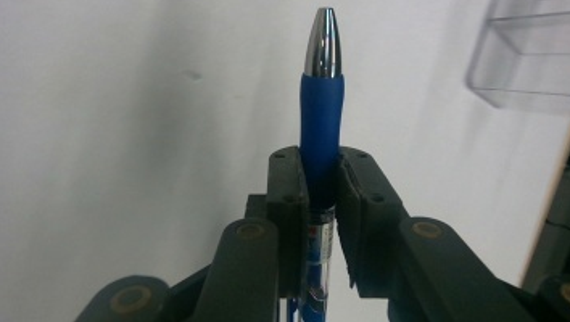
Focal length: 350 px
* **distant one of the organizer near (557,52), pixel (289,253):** organizer near (557,52)
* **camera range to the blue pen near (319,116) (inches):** 3.6
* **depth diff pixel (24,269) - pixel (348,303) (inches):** -3.7
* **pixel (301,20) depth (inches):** 5.7
